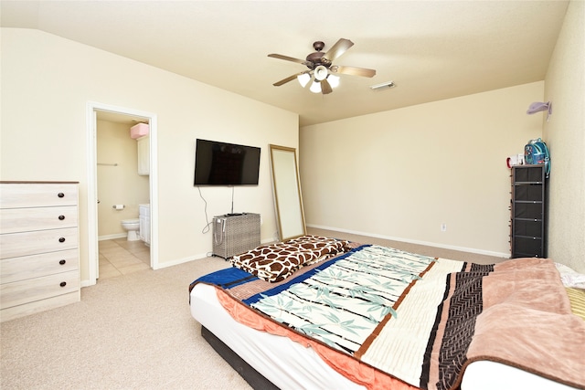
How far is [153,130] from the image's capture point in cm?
334

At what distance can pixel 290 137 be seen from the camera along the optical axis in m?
5.36

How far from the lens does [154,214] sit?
133 inches

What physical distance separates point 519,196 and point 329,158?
12.3ft

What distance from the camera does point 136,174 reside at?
5.67 meters

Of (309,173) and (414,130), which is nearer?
(414,130)

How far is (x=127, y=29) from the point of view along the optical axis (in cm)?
249

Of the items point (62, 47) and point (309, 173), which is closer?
point (62, 47)

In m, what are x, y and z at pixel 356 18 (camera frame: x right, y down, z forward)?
(0.60, -1.65, 2.28)

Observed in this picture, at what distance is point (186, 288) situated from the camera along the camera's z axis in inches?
110

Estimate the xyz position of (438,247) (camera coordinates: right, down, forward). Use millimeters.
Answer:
(2715, 970, 4539)

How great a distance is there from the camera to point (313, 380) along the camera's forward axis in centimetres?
113

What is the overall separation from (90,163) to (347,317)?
320cm

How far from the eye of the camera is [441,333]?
45.9 inches

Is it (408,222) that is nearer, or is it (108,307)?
(108,307)

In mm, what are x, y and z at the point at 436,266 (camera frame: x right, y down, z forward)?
(1261, 625, 2135)

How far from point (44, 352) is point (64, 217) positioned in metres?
1.19

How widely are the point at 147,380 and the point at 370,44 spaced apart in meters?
3.53

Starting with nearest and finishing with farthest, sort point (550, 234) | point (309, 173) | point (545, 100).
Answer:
point (550, 234) → point (545, 100) → point (309, 173)

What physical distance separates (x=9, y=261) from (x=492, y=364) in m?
3.41

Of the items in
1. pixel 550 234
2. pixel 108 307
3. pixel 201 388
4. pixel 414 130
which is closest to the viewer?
pixel 201 388

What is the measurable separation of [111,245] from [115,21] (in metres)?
3.94

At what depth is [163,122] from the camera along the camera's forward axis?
3.42 m
